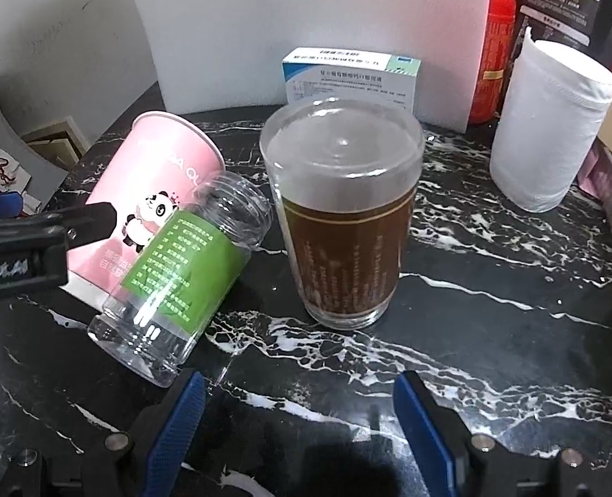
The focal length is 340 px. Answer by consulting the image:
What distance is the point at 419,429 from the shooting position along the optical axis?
8.7 centimetres

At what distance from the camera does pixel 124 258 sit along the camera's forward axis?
0.610 feet

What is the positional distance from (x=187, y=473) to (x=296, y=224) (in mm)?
152

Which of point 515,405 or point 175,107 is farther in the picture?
point 175,107

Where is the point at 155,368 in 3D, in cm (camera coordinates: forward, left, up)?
(15.6, 8.0, -6.3)

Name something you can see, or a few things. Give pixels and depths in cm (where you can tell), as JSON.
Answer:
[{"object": "brown band", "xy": [344, 221]}, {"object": "white roll", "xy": [551, 126], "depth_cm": 17.7}]

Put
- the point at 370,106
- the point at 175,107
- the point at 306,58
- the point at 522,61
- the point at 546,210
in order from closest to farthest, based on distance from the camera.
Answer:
the point at 370,106, the point at 522,61, the point at 546,210, the point at 306,58, the point at 175,107

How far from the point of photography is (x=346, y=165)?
0.103 m

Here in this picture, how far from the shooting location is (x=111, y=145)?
370 millimetres

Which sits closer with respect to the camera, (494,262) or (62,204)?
(494,262)

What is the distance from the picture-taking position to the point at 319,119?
0.118m

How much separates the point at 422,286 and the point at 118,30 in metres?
0.713

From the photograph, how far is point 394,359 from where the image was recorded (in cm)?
18.1

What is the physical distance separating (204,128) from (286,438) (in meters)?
0.324

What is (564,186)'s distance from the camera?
21.2cm

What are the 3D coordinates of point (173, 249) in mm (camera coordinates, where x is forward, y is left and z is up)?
(170, 71, 0)

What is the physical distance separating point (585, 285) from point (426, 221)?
0.465ft

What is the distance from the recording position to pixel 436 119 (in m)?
0.301
